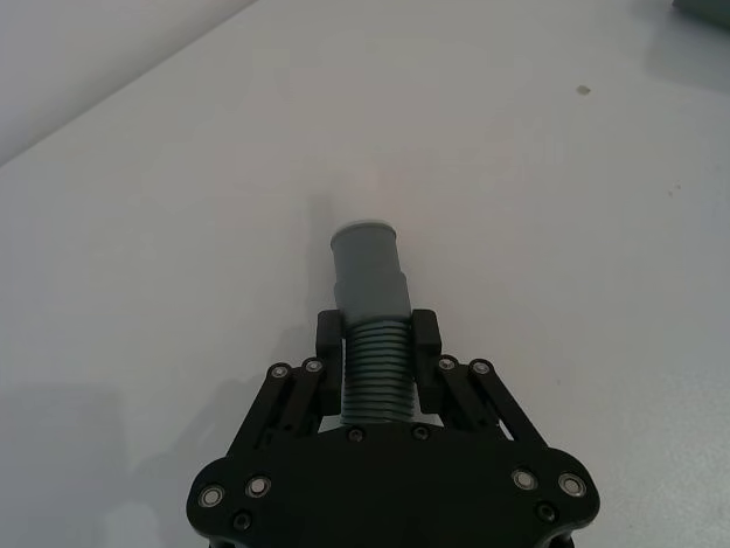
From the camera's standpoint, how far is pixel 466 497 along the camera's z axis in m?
0.088

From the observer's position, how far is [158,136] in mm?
230

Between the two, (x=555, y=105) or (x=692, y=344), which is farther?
(x=555, y=105)

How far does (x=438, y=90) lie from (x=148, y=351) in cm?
17.4

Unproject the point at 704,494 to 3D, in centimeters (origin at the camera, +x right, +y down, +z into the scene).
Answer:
(10.9, 7.1, 14.6)

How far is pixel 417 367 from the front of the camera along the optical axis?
0.470ft

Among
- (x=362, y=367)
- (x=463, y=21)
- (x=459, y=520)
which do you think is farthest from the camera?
(x=463, y=21)

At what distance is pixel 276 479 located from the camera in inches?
3.67

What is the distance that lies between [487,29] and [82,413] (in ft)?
0.837

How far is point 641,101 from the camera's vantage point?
21.7 centimetres

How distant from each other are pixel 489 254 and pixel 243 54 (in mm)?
176

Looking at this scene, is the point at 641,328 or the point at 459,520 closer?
the point at 459,520

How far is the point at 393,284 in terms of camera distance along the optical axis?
0.535 ft

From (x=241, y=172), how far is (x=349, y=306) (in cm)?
9.9

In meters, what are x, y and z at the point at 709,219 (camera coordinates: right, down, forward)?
(0.143, -0.023, 0.189)

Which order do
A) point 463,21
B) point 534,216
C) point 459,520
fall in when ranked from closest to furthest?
point 459,520 < point 534,216 < point 463,21

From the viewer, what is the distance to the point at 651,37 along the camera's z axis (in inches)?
9.24

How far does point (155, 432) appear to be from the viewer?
16.7cm

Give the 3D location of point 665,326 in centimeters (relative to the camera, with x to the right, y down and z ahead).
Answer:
(11.1, 1.9, 16.8)

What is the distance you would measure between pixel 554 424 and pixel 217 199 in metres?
0.167

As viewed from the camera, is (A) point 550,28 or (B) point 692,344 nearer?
(B) point 692,344

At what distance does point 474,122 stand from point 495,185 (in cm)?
3.5

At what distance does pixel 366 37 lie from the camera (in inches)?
9.68
